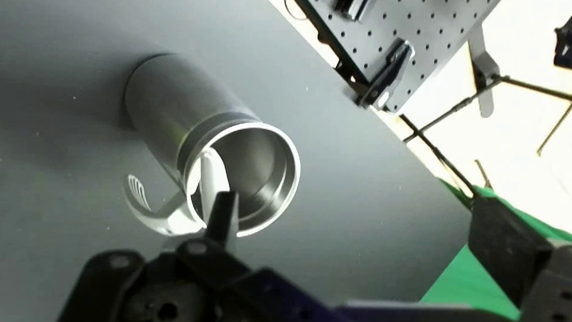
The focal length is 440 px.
[INFO] camera depth of the perforated board at (426,21) (cm): 61.0
[INFO] range point (87,144) to the perforated board at (426,21) (cm): 46.9
[INFO] point (22,136) compared to point (154,284), nearer: point (154,284)
